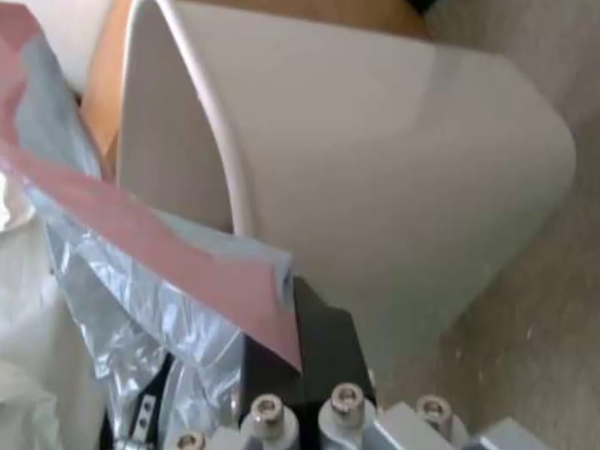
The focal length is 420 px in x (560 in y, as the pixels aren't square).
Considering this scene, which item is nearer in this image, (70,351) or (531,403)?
(531,403)

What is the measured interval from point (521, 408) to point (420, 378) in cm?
13.0

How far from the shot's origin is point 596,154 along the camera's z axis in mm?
488

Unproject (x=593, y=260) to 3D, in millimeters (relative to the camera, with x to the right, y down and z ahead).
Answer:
(309, 28, 463)

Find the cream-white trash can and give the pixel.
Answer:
(370, 142)

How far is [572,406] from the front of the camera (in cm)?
44.3

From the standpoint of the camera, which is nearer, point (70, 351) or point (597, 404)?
point (597, 404)

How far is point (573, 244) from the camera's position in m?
0.48

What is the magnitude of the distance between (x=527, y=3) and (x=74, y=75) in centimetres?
74.2

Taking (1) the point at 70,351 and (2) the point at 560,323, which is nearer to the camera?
(2) the point at 560,323

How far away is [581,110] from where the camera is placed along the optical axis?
0.51 m

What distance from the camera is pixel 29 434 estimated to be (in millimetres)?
486

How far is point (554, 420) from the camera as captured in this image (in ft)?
1.48

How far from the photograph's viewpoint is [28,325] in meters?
0.56

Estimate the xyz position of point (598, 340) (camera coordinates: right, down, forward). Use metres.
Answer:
(0.300, 0.088, 0.440)

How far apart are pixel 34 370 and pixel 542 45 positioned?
0.75 meters

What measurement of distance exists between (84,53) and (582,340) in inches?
31.27

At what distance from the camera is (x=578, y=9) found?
0.54 meters
